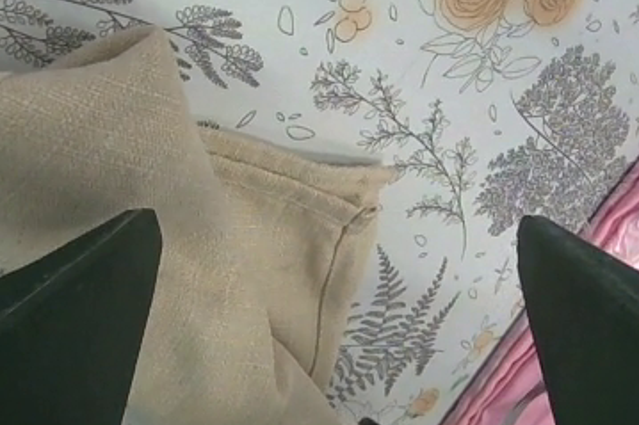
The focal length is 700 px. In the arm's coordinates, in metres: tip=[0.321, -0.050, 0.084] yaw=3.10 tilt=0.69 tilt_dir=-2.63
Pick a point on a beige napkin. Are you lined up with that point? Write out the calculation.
Beige napkin: pixel (48, 152)
Where the gripper would land if lowered straight down: (197, 105)
Error right in the picture ≈ -0.047 m
Error up in the picture ≈ 0.017 m (measured in the arm's xy plane; from this camera angle, the point appears below the landing spot)
Picture right, in the arm's axes = (cos(yaw), sin(yaw)) = (cos(3.10), sin(3.10)) = (-0.999, 0.042)
Picture up, in the arm's axes = (-sin(yaw), cos(yaw)) = (-0.042, -0.999)
Move = error right × picture right + error up × picture up = -0.047 × (-0.999, 0.042) + 0.017 × (-0.042, -0.999) = (0.046, -0.019) m
Goal = tip + move = (0.321, -0.050) + (0.046, -0.019) = (0.367, -0.069) m
Distance to move = √(0.046² + (-0.019)²) = 0.050 m
Lined up (within 0.02 m)? 0.050 ≥ 0.02, so no
